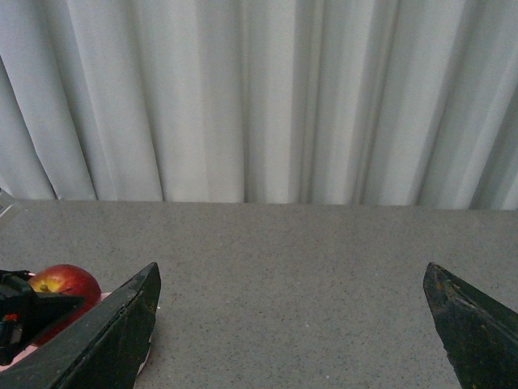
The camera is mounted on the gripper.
how far is the apple off the gripper centerline, left or right in millimetres?
Answer:
left by 203 mm
How far does the hand have to reach forward to get level with the apple in millimetres?
Answer:
153 mm
